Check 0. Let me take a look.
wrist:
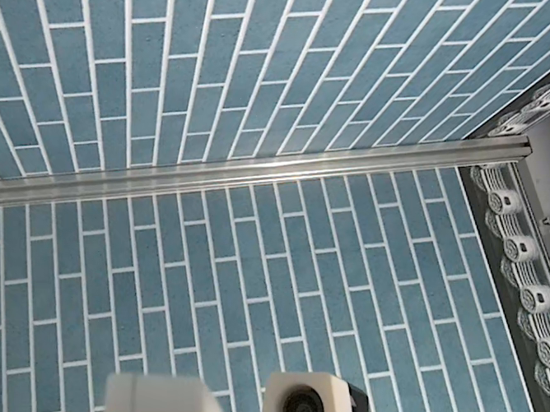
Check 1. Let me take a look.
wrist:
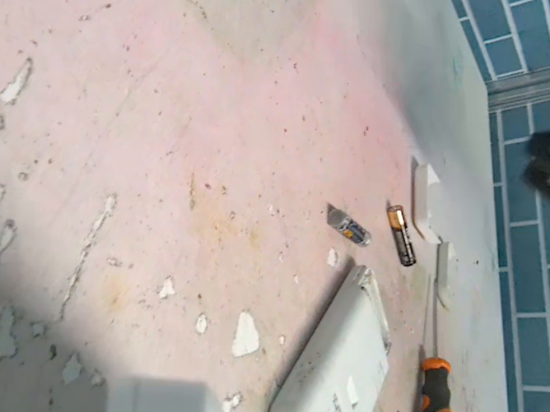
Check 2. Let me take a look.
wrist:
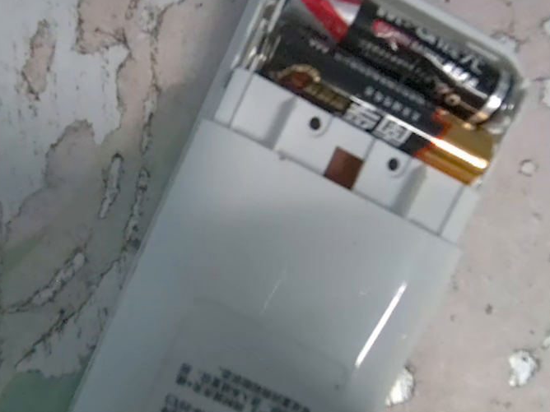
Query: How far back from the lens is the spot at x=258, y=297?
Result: 9.8 centimeters.
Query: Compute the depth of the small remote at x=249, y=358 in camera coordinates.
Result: 9.8 centimeters.
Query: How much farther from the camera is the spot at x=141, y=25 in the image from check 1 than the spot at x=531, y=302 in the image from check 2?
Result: 6.6 centimeters.
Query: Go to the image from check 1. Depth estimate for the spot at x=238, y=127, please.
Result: 24.7 centimeters.
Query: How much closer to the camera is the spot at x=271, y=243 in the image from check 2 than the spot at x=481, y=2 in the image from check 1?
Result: 68.8 centimeters.
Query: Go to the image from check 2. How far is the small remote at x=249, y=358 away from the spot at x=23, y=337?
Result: 5.0 centimeters.
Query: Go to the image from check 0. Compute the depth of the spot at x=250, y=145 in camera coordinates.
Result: 86.7 centimeters.
